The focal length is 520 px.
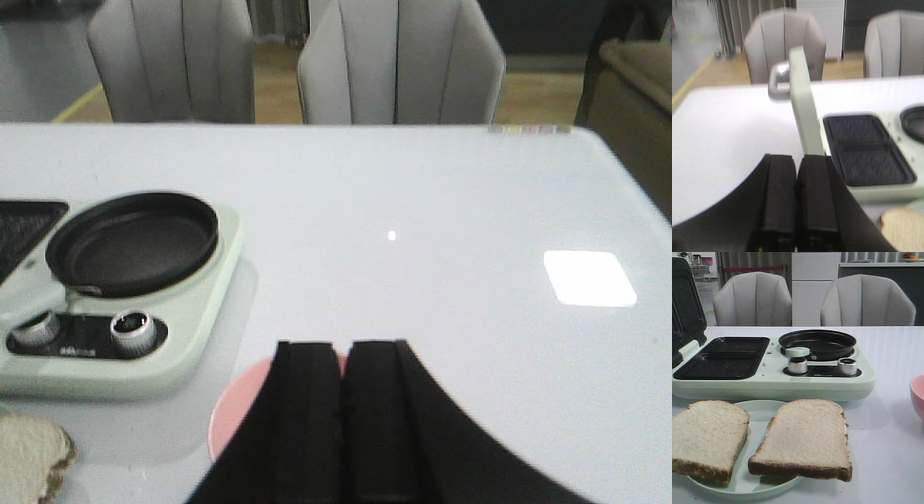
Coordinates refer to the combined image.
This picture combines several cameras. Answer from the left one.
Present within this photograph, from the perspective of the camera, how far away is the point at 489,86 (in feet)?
3.910

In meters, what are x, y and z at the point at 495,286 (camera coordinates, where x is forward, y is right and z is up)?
(0.569, 0.178, -0.052)

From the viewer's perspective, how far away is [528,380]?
1.544ft

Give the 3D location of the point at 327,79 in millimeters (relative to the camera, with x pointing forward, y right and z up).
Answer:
(1249, -14, 387)

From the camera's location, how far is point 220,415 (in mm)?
384

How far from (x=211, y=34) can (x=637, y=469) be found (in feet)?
4.886

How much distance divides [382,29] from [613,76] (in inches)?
29.60

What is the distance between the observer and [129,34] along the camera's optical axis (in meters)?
1.529

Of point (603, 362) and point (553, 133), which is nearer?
point (603, 362)

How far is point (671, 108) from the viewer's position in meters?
1.265

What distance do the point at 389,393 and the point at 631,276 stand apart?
583 mm

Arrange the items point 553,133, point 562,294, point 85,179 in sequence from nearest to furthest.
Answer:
point 562,294, point 85,179, point 553,133

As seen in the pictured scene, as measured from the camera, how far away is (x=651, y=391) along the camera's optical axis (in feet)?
1.505

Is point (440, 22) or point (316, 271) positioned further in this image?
point (440, 22)

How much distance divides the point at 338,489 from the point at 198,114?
1.712 metres

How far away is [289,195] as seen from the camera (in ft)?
2.388

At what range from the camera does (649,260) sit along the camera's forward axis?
60.1 cm
